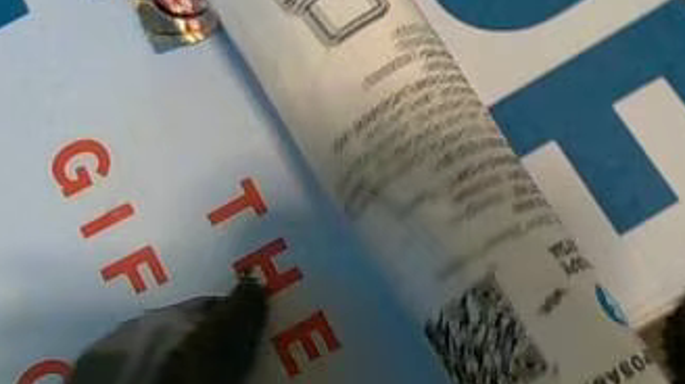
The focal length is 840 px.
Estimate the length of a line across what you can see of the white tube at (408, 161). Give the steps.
Real size: about 2.1 cm
Edges: (340, 203), (488, 113)
Size in pixels = sqrt((488 - 340)^2 + (203 - 113)^2) = 173 px
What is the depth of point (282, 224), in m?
0.113
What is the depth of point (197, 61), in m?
0.120
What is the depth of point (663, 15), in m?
0.116
